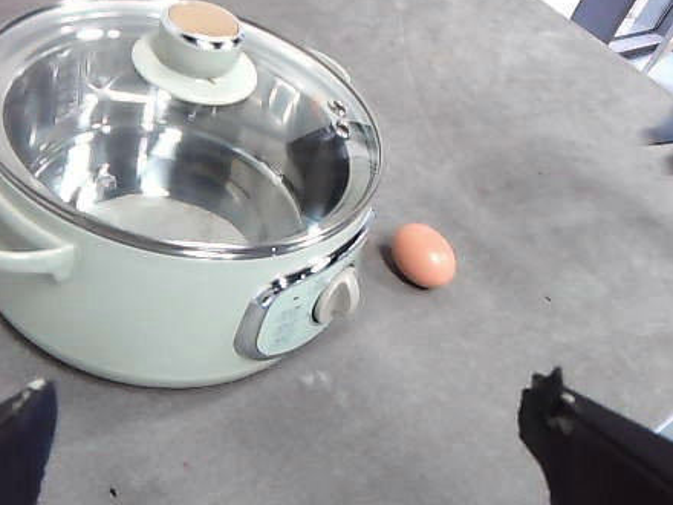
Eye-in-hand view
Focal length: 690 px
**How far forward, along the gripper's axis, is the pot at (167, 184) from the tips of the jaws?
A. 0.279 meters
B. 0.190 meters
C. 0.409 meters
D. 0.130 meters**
C.

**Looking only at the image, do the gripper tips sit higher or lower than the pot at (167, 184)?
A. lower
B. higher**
A.

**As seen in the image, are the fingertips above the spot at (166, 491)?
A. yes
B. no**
A.

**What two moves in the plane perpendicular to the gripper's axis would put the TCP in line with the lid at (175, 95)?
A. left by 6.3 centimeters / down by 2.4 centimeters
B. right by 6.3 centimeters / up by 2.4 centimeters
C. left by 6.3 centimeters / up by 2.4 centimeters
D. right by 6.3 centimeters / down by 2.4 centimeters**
C.

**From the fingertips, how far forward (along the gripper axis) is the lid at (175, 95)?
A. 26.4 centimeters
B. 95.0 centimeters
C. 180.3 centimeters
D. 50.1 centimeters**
A.

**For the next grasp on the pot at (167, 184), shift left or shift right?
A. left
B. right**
A.

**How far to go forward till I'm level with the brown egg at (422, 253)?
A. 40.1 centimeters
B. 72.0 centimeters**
A.

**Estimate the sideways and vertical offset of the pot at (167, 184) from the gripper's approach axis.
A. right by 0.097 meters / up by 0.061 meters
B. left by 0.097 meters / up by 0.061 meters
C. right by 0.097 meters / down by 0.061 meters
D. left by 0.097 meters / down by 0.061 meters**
D.

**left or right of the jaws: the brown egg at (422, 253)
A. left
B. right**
B.

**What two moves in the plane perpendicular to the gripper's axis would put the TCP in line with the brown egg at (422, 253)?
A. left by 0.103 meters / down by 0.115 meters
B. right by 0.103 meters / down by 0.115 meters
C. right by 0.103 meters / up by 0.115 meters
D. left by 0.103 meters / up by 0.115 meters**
B.

